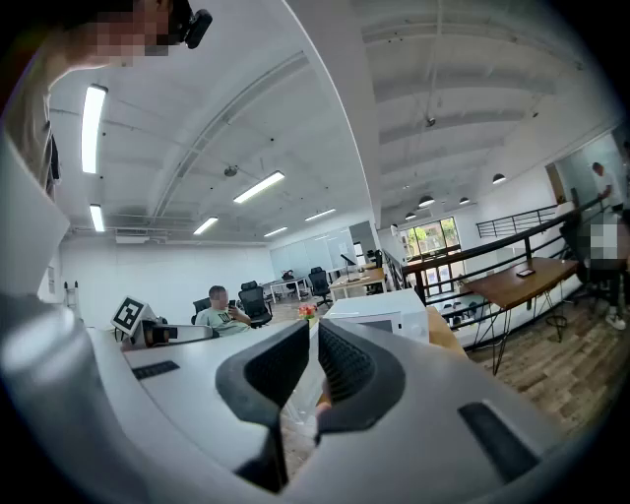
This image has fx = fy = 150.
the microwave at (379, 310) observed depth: 0.6 metres.
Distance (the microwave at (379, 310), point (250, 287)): 2.9 metres.
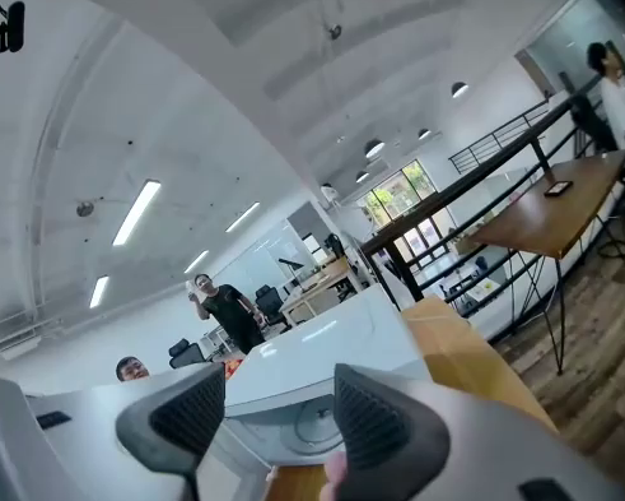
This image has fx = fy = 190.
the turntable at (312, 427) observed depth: 0.4 metres.
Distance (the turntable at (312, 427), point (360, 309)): 0.3 metres.
